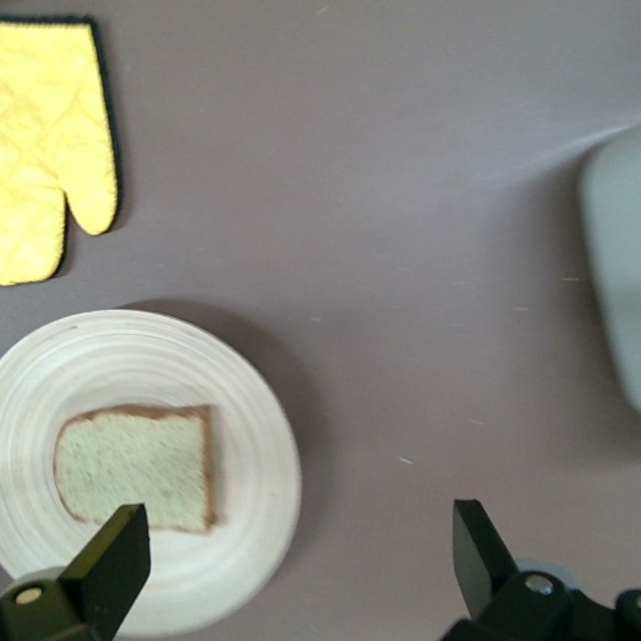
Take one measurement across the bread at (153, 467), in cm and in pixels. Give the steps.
Real size ≈ 14.7 cm
Endpoints: (53, 466), (211, 469)
Size in the image = √((211 − 53)² + (469 − 466)²) = 158 px
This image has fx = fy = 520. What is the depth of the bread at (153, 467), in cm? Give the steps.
Depth = focal length × real size / size in the image = 520 × 14.7 / 158 = 48.4 cm
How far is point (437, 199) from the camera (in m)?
0.443
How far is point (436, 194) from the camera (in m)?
0.442
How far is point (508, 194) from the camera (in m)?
0.438
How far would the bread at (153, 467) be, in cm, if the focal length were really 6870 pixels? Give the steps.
Depth = focal length × real size / size in the image = 6870 × 14.7 / 158 = 639.2 cm
